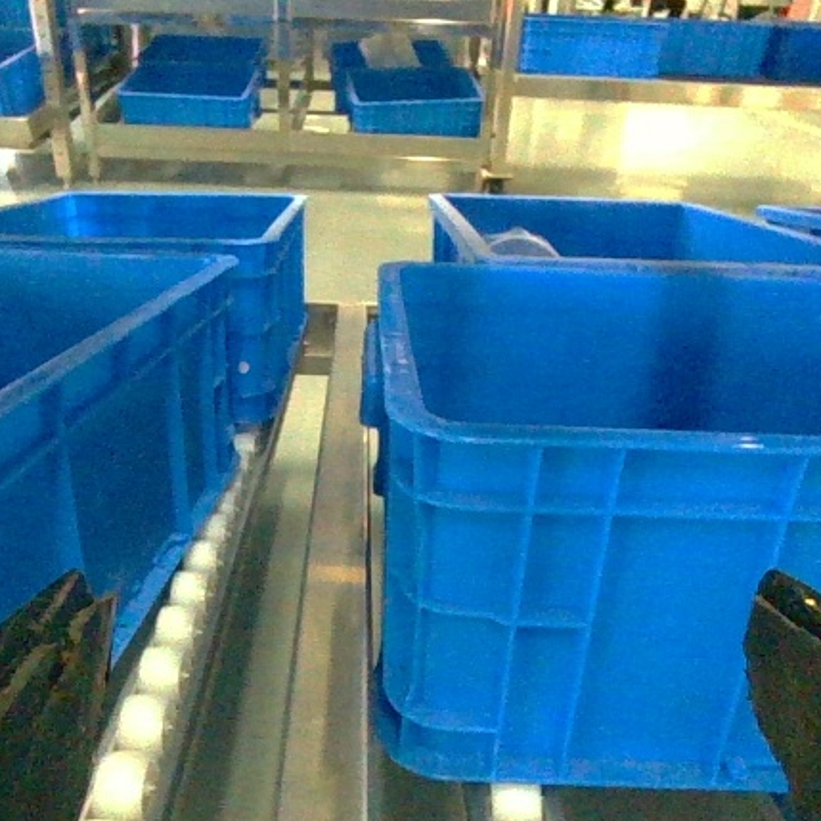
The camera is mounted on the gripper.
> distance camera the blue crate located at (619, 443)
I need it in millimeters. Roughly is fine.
Estimated at 252 mm.
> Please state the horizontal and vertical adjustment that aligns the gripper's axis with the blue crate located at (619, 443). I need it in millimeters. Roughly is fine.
Move the gripper 77 mm to the right and 62 mm down.
